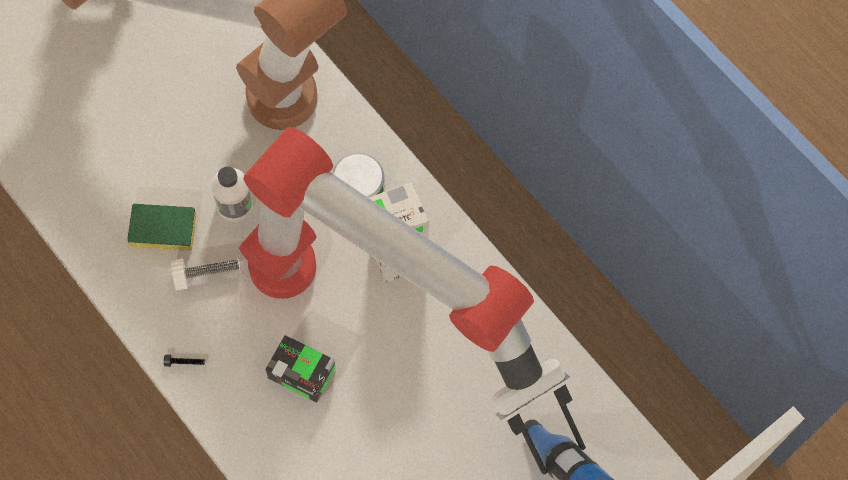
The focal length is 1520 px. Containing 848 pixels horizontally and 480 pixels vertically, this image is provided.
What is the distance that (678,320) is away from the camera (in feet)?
9.492

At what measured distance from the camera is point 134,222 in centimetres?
242.3

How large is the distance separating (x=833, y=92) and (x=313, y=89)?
129.1cm

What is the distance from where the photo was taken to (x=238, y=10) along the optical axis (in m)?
2.173

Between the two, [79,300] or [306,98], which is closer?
[306,98]

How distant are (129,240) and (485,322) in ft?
2.186

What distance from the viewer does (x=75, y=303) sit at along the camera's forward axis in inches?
119.79

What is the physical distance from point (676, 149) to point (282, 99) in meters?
0.636

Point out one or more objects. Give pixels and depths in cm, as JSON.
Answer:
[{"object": "sponge", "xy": [162, 227], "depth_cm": 242.0}, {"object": "bottle", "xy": [563, 456], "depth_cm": 218.0}]

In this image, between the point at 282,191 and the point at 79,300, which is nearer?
the point at 282,191

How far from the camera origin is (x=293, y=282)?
2.380 meters

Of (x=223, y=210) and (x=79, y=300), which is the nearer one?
(x=223, y=210)

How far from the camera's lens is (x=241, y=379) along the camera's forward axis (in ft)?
7.734

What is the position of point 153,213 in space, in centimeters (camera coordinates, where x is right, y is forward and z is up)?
(-43.3, 242.9, 4.2)

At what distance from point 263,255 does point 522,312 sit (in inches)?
16.72

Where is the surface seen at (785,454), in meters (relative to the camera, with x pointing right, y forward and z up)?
(0.682, 2.862, -0.404)

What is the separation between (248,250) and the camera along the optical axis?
7.507ft

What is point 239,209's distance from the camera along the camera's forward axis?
241.3cm
